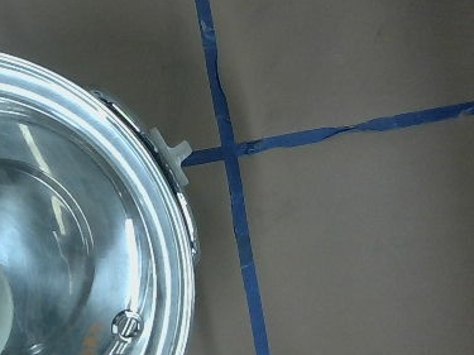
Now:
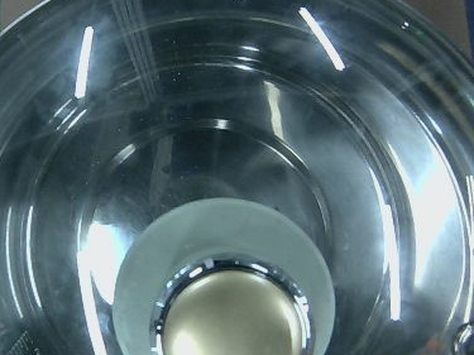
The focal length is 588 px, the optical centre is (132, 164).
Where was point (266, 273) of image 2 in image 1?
out of view
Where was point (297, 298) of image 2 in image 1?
out of view
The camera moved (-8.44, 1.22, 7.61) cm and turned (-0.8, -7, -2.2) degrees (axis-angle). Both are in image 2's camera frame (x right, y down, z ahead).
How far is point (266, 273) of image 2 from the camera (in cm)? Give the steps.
Same point in image 1: out of view, so can't triangulate
Depth by eye ≈ 15.8 cm
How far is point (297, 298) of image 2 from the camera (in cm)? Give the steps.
Same point in image 1: out of view, so can't triangulate
Depth by eye ≈ 15.7 cm
